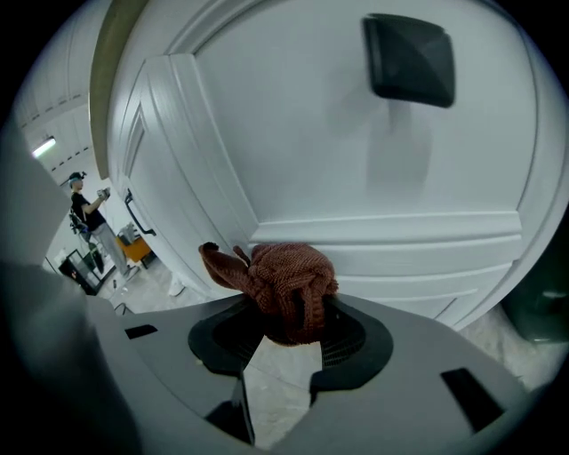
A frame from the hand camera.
Please compute the straight-line distance between the spot at pixel (314, 296) and the brown cloth near (283, 283). Give it in cm. Just the number.
Answer: 2.3
Which of the brown cloth near (283, 283) and the spot at pixel (176, 294) is at the greater distance from the camera?
Answer: spot at pixel (176, 294)
So how far away from us is the spot at pixel (314, 296) in this picture? Give it in cm. Just the number.
Answer: 8.5
How far back from the lens is the spot at pixel (246, 287)? Give it in cm. Just the number.
Answer: 9.2
